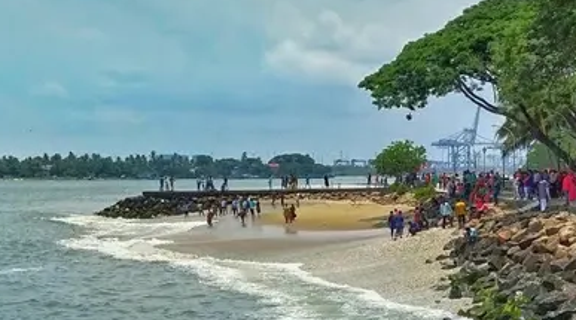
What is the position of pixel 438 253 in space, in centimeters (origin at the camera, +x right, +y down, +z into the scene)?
(474, 296, 3113)

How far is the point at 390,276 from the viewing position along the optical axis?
28.4 meters

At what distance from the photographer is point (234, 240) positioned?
43.9 meters

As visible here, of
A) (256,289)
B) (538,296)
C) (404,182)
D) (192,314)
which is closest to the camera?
(538,296)

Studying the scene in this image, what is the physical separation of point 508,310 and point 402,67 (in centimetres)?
2460

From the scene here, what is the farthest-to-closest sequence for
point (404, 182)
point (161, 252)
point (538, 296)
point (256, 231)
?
1. point (404, 182)
2. point (256, 231)
3. point (161, 252)
4. point (538, 296)

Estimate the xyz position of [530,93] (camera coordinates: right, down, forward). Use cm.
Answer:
(820, -226, 3343)

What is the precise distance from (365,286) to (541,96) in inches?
425

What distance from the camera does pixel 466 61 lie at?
39974 mm

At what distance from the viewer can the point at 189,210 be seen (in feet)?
239

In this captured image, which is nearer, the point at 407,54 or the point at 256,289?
the point at 256,289

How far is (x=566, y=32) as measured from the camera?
98.5ft

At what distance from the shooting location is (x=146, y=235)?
5039 cm

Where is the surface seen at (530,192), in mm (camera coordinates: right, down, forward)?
(9601, 1299, 39078)

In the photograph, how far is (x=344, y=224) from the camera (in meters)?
48.5

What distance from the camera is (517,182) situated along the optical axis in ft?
137

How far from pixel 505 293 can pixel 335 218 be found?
31456 millimetres

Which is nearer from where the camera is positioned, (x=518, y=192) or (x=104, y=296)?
(x=104, y=296)

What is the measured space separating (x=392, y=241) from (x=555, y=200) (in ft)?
20.4

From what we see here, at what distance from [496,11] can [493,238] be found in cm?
1685

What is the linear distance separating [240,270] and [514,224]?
917 centimetres

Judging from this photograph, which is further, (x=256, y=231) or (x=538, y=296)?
(x=256, y=231)

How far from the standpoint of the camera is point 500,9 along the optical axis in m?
42.4
